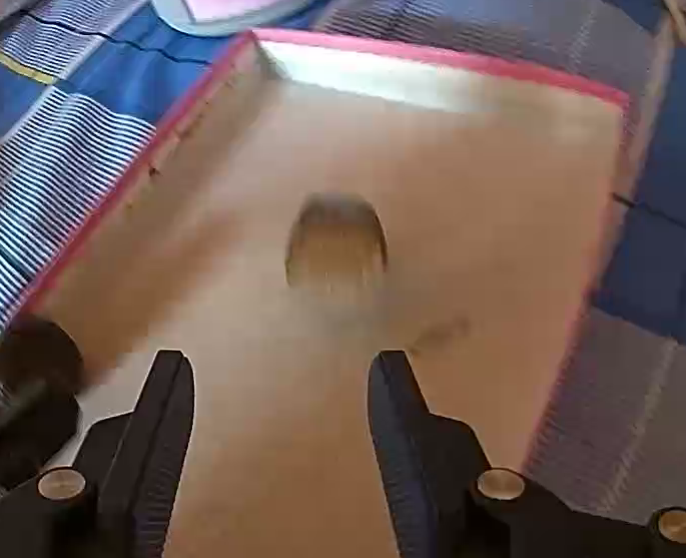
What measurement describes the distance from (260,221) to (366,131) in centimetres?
6.3

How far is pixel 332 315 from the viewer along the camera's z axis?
0.225 m

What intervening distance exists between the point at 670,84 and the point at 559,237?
0.094 meters

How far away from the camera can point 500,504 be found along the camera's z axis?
0.263 feet

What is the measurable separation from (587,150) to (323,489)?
16.3 centimetres

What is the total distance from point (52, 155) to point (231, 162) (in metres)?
0.116

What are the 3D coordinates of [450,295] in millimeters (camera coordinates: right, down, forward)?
(38, 6, 220)

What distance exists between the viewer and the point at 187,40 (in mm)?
348

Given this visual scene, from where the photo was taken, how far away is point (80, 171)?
0.298m

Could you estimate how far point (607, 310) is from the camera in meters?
0.208

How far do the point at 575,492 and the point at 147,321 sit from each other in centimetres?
17.1

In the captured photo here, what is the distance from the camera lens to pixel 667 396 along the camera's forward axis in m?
0.187

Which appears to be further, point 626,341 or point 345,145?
point 345,145

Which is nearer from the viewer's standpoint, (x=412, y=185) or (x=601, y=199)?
(x=601, y=199)

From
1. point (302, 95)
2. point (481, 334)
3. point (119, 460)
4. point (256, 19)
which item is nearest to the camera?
point (119, 460)

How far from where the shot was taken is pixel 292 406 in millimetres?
209

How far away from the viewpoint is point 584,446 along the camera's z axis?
0.185 metres

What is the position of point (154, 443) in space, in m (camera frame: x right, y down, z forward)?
(-0.028, 0.026, 0.088)

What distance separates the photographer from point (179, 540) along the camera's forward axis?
189mm

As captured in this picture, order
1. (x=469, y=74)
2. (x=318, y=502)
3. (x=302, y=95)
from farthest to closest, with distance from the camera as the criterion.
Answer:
(x=302, y=95) → (x=469, y=74) → (x=318, y=502)

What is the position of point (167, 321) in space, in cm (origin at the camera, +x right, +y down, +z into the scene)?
(-6.9, 1.7, 23.7)

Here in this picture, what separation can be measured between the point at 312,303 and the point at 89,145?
169 mm

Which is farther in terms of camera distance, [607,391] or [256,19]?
[256,19]
